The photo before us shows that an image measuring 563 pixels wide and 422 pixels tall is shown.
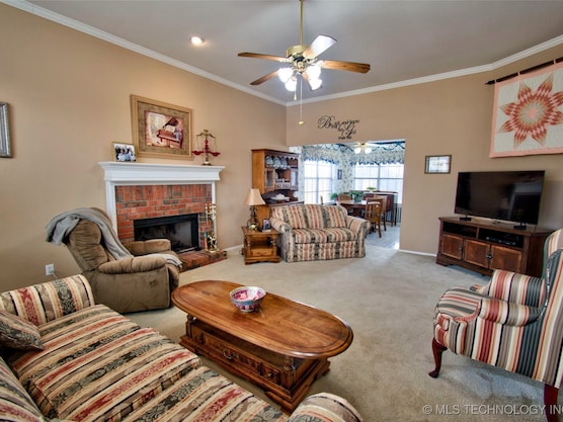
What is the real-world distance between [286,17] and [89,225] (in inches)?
110

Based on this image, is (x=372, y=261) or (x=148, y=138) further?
(x=372, y=261)

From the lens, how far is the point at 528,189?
11.1 ft

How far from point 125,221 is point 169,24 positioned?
2.37 metres

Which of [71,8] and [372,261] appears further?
[372,261]

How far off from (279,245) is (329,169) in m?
4.76

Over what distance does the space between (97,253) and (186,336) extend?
1167 mm

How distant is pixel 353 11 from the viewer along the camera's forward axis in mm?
2692

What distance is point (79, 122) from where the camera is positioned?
3.06 metres

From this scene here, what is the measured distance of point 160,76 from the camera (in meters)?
3.76

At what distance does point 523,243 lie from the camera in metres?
3.28

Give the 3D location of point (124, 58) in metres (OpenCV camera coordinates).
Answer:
(-1.95, -1.89, 3.38)

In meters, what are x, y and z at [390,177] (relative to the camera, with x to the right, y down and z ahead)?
(3.51, -1.08, 8.92)

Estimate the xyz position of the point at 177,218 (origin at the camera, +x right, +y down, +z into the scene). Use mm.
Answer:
(-1611, 111, 4248)

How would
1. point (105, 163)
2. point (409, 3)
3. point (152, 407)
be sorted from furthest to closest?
point (105, 163)
point (409, 3)
point (152, 407)

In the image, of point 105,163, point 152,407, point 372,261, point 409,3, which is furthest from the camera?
point 372,261

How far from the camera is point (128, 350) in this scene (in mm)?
1393

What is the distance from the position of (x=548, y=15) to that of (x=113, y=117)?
15.9ft

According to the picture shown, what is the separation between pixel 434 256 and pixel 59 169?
538cm

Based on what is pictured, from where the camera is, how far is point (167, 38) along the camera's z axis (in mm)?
3268

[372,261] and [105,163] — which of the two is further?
[372,261]

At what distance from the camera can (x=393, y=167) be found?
29.1ft

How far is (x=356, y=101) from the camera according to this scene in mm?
5149
